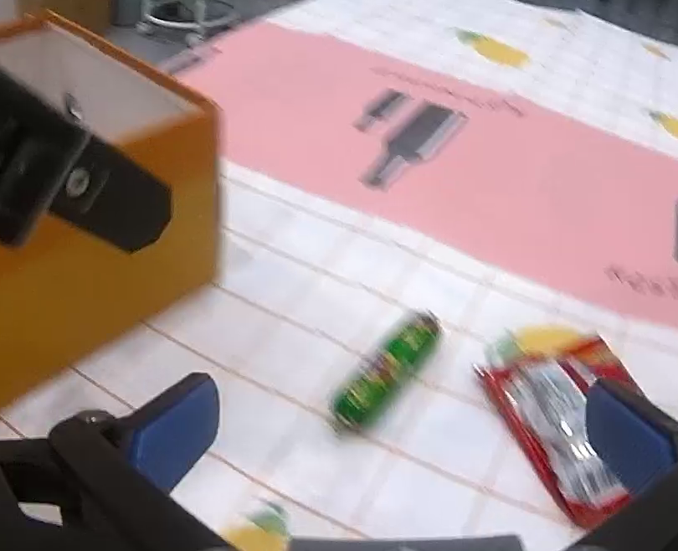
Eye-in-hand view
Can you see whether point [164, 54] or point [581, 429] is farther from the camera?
Point [164, 54].

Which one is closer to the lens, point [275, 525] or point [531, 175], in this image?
Point [275, 525].

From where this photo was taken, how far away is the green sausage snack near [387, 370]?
31.9 cm.

